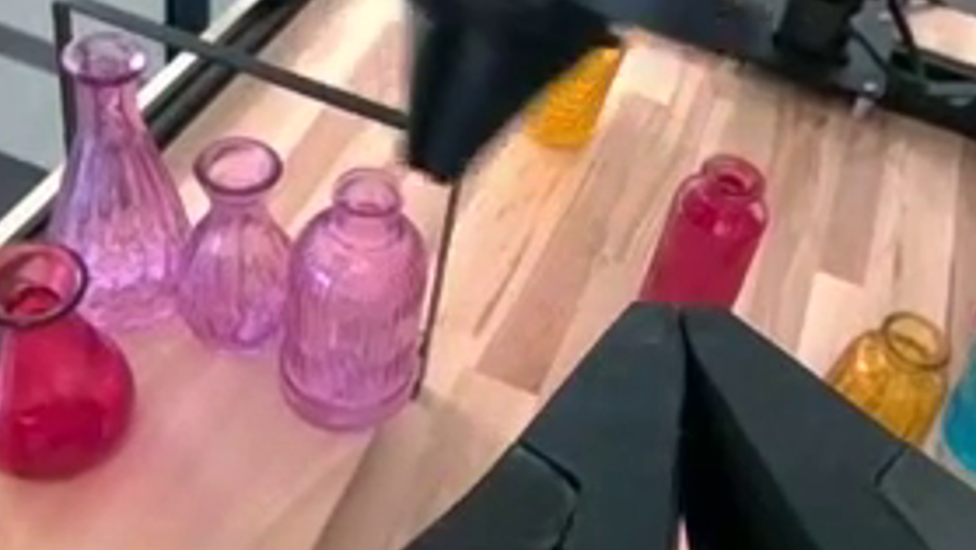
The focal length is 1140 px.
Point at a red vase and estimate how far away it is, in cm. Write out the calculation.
Location: (711, 229)
Edge pixels: (665, 220), (754, 251)
Size in pixels = sqrt((754 - 665)^2 + (251 - 220)^2) = 94 px
Actual size: about 4.9 cm
Distance = focal length * actual size / size in pixels = 1140 * 4.9 / 94 = 59.4 cm
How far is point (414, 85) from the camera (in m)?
0.394
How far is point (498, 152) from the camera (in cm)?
76.0
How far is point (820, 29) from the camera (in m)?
0.871
